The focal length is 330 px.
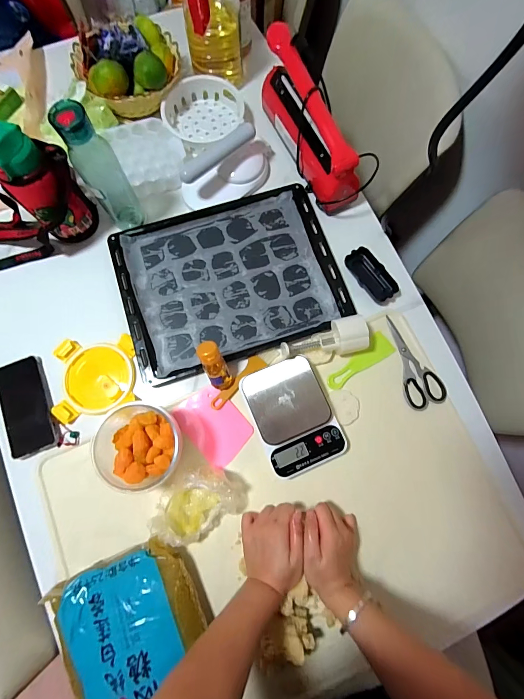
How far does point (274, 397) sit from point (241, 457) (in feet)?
0.386

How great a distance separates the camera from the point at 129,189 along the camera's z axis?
0.601 m

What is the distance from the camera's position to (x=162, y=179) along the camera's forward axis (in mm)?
657

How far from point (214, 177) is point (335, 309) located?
1.172 feet

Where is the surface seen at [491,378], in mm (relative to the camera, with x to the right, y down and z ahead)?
(548, 68, 788)

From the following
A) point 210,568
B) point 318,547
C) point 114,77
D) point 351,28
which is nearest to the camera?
point 318,547

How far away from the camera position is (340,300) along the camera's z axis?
0.602m

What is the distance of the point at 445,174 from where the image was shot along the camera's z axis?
0.794 metres

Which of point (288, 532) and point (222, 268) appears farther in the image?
point (222, 268)

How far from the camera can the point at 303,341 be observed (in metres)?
0.589

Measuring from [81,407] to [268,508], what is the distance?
1.175ft

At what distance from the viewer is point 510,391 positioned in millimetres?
752

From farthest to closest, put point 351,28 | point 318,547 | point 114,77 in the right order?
point 351,28 > point 114,77 > point 318,547

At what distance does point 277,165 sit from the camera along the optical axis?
68.9cm

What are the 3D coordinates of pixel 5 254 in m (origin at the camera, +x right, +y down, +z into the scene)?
(-0.495, -0.183, 0.639)

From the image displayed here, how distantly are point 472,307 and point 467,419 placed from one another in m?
0.338

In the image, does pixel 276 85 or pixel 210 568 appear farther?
pixel 276 85

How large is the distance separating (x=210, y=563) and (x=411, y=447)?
1.246 ft

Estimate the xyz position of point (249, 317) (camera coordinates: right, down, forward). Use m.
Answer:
(-0.024, -0.059, 0.611)

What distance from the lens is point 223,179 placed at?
655 mm

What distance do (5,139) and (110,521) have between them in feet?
1.943

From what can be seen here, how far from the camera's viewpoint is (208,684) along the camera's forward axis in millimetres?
313
